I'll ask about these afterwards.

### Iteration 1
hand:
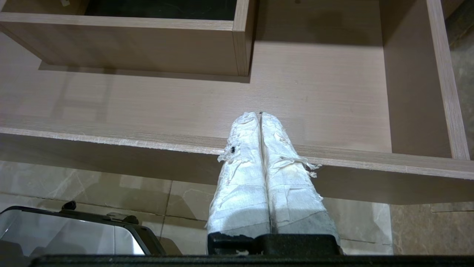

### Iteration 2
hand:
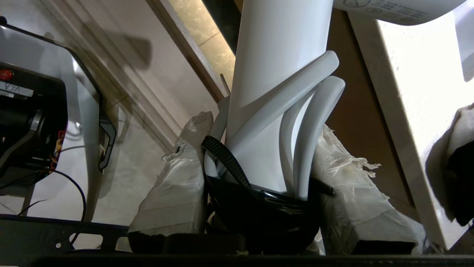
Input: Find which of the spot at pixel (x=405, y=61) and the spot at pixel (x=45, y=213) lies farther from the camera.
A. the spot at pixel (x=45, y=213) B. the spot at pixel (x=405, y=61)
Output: A.
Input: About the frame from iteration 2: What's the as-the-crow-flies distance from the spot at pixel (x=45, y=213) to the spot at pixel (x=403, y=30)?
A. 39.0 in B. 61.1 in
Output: A.
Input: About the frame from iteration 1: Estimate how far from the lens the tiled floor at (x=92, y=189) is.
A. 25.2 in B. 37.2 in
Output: A.
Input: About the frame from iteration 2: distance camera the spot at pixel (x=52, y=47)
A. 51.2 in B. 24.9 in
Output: B.
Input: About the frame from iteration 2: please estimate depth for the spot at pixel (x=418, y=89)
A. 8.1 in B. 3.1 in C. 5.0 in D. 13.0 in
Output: D.
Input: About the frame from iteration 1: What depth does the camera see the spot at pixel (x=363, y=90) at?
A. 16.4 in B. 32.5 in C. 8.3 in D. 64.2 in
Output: A.
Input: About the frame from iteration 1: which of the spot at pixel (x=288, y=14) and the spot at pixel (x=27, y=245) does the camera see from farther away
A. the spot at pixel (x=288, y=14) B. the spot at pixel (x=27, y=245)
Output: A.
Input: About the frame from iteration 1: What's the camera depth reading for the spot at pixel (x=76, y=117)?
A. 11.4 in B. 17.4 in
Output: B.
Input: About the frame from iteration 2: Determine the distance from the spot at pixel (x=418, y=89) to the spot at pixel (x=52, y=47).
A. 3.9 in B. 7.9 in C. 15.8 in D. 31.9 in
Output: D.
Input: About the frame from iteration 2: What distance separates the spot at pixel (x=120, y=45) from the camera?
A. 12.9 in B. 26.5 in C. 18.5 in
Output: B.
